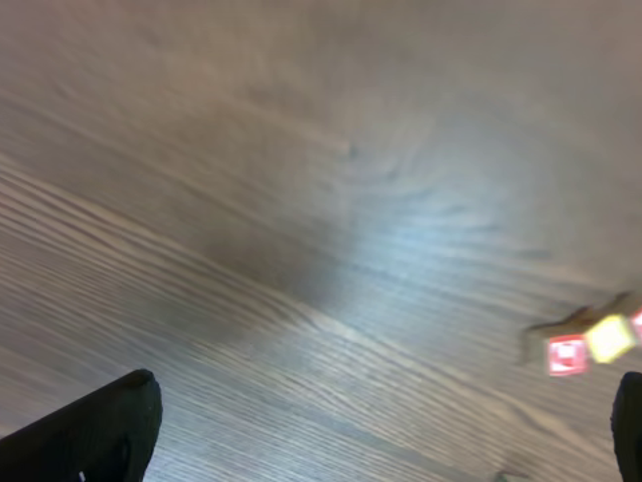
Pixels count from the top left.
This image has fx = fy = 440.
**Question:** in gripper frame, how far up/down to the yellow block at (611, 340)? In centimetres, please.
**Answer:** Down by 14.1 centimetres.

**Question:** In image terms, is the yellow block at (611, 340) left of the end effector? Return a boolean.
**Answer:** False

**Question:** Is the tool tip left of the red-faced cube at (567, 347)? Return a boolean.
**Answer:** True

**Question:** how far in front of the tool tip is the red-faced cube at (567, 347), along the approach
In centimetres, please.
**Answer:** 18.6 centimetres.

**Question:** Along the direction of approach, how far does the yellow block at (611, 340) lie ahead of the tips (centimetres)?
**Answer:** 19.3 centimetres.

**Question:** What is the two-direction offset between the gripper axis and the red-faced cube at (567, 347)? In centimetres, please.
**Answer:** Right by 14.1 centimetres and down by 14.1 centimetres.

